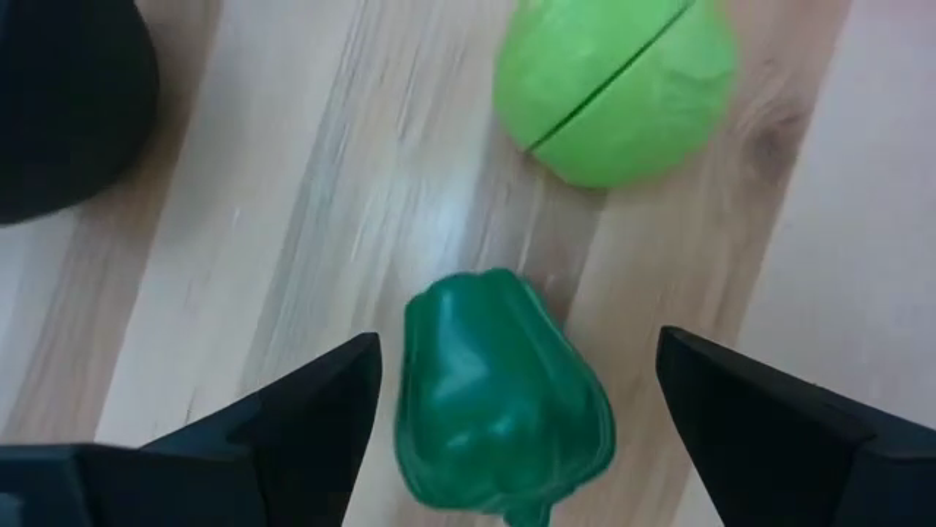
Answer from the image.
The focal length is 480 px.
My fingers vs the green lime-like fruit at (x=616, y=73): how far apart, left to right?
2 cm right
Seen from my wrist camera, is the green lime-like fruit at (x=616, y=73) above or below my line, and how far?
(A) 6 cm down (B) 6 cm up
B
